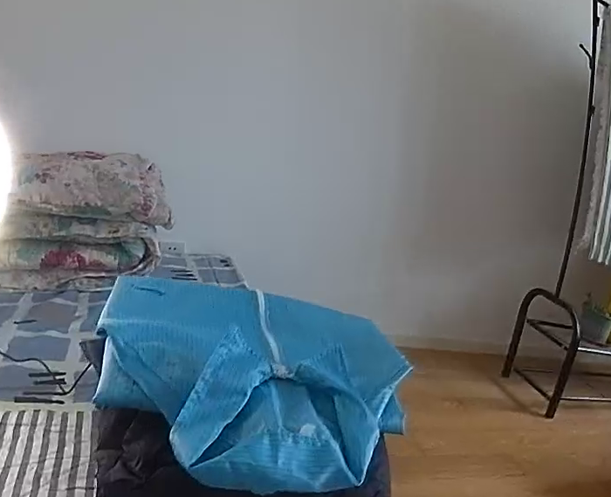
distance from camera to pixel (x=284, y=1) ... 1.8 m
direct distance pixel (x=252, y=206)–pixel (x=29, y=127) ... 0.8 m
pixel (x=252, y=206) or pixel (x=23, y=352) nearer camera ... pixel (x=23, y=352)
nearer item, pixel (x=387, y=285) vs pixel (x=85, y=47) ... pixel (x=85, y=47)
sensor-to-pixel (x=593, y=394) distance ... 2.0 m
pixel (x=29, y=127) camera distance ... 1.7 m
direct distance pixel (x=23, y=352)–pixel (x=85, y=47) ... 1.2 m
